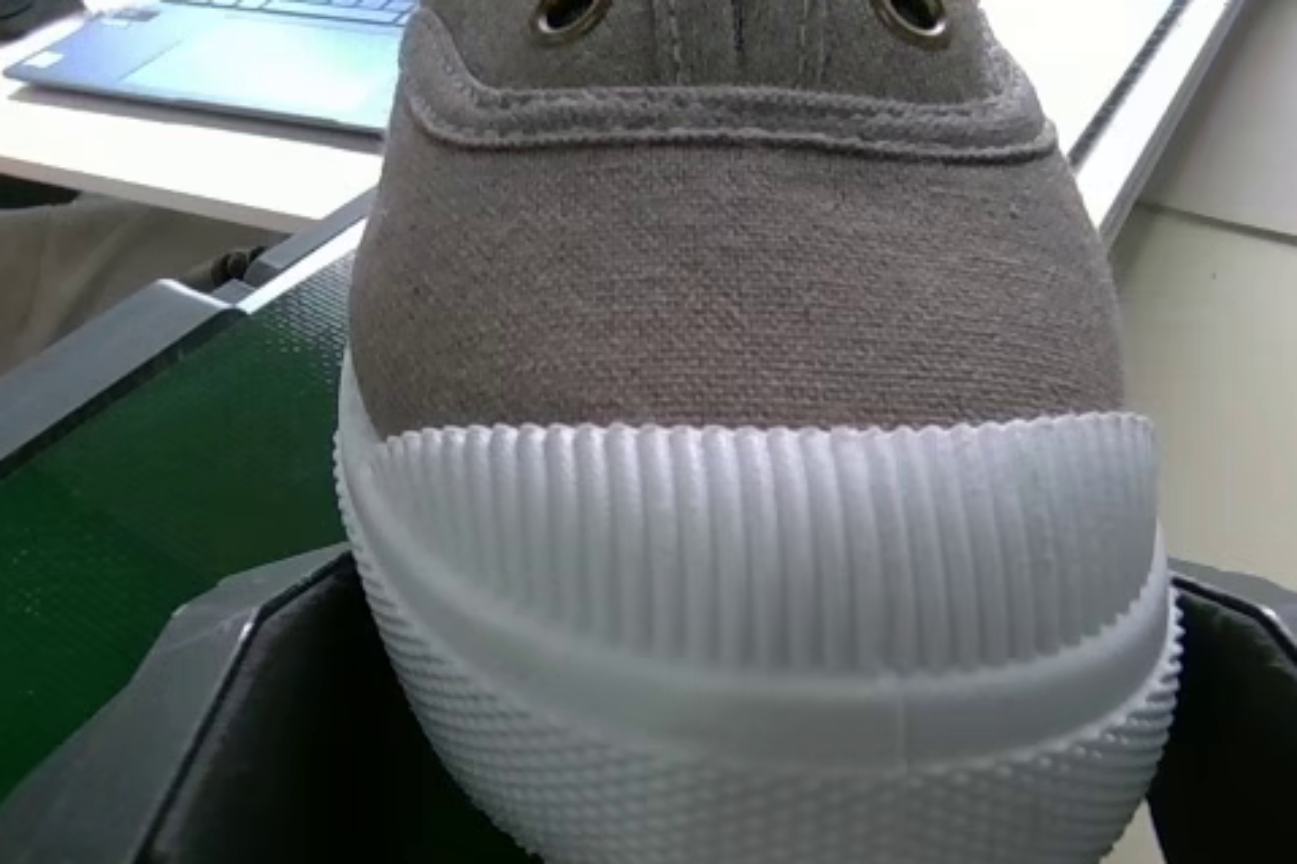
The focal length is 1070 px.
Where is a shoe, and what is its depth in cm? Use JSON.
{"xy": [745, 461], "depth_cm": 6.4}
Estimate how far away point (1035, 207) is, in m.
0.080
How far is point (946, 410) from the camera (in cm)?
6.8
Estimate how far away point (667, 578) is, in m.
0.062
